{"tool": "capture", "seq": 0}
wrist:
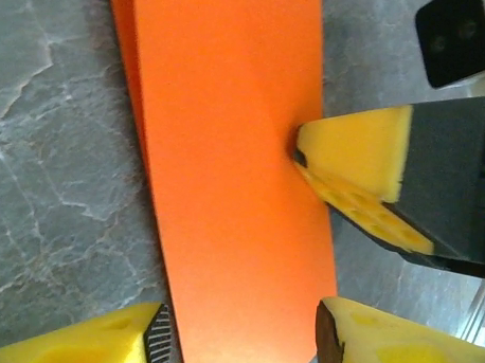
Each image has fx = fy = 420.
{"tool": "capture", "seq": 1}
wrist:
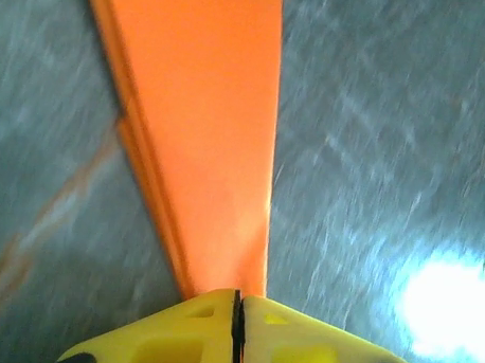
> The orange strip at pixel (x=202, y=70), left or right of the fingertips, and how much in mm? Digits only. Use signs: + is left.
+9
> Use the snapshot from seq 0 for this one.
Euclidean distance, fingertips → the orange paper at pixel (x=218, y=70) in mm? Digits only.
70
